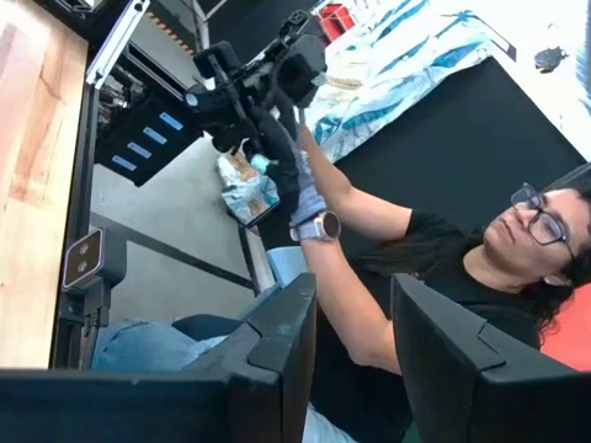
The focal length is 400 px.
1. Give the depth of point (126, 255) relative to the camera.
Around 0.36 metres.
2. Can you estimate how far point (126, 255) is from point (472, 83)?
Around 1.93 metres.
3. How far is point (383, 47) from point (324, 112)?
Around 0.50 metres.
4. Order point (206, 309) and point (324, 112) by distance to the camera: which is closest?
Point (206, 309).
